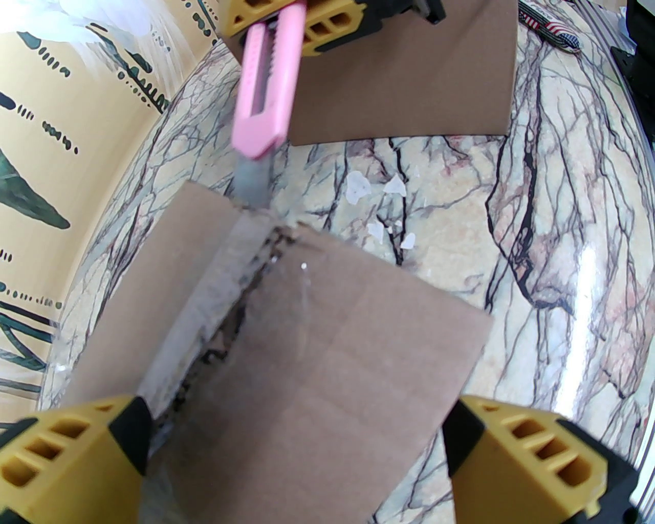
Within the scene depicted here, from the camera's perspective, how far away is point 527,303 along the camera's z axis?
0.211 metres

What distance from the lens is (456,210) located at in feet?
0.866

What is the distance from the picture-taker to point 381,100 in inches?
10.63

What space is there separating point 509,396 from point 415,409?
184 millimetres

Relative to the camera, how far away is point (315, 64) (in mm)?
244

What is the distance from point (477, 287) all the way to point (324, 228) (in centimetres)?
14.2

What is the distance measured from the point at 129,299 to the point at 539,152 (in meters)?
0.343

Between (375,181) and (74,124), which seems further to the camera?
(74,124)

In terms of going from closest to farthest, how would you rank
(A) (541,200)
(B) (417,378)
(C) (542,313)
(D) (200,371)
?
1. (B) (417,378)
2. (D) (200,371)
3. (C) (542,313)
4. (A) (541,200)

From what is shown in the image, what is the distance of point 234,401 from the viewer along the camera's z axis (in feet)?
0.297

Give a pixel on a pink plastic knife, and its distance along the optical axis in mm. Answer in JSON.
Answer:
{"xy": [266, 103], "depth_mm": 120}

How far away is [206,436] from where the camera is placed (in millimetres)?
89

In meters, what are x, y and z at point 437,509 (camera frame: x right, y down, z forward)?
(0.102, 0.188, 0.173)

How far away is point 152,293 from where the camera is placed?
0.124 m

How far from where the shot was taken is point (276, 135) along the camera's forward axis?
0.385ft

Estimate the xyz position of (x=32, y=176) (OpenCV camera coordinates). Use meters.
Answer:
(-0.377, -0.107, 0.360)

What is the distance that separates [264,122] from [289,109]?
1.1 centimetres

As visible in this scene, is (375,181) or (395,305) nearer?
(395,305)
